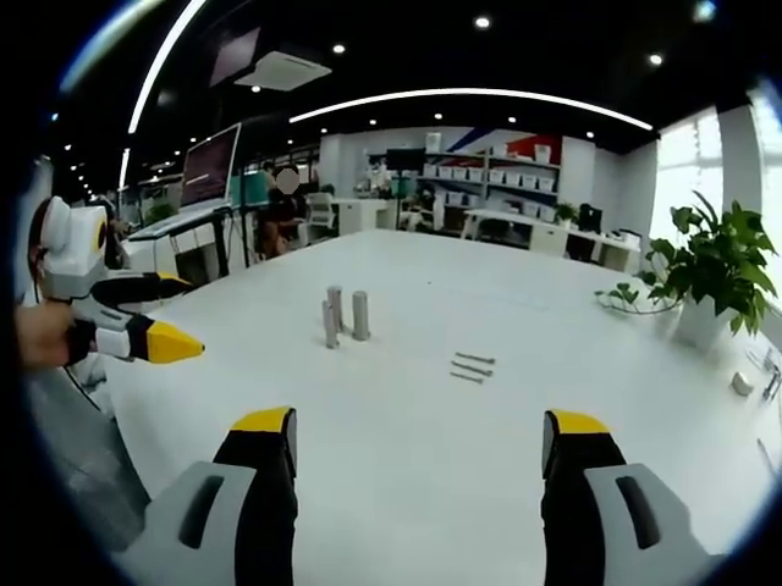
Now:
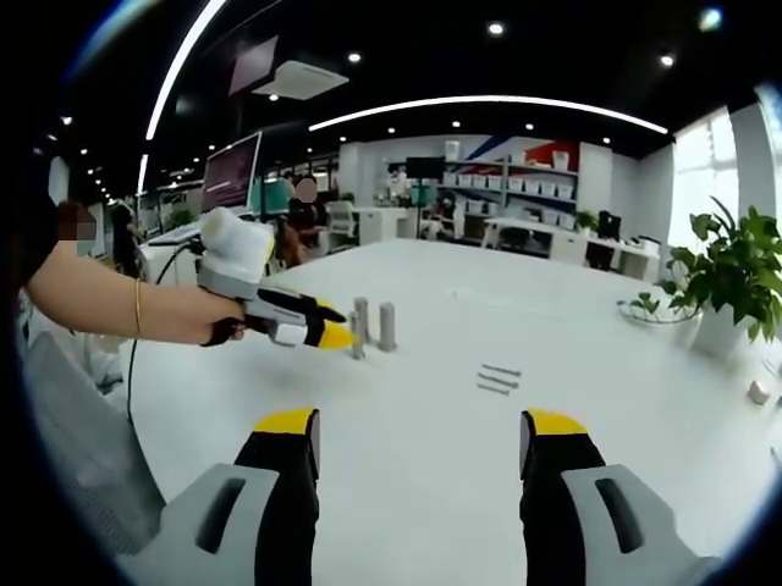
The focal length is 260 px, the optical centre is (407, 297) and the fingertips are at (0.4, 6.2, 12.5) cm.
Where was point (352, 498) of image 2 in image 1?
[330, 491]
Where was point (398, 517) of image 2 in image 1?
[377, 508]
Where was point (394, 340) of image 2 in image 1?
[367, 328]
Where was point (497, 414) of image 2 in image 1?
[472, 403]
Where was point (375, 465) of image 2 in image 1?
[351, 455]
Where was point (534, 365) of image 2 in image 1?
[511, 353]
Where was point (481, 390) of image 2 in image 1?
[455, 378]
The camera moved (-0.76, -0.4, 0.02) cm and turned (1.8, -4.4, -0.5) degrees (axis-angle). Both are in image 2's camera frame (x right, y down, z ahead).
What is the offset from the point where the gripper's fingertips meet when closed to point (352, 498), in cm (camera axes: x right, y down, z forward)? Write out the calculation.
In image 1: (330, 491)
Lens distortion: too large to triangulate
Estimated depth ≈ 15.1 cm
Right of the camera ≈ -4.2 cm
Down from the camera ≈ 15.4 cm
From the fingertips = (right, down, depth) − fingertips = (-4.2, 15.4, 15.1) − (0.4, 6.2, 12.5) = (-4.6, 9.2, 2.6) cm
Would the fingertips close on that exact spot? no
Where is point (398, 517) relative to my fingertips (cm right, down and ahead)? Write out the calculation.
In image 1: (377, 508)
Lens distortion: too large to triangulate
Estimated depth ≈ 13.8 cm
Right of the camera ≈ -0.6 cm
Down from the camera ≈ 15.9 cm
From the fingertips = (right, down, depth) − fingertips = (-0.6, 15.9, 13.8) − (0.4, 6.2, 12.5) = (-1.0, 9.7, 1.3) cm
Would the fingertips close on that exact spot? no
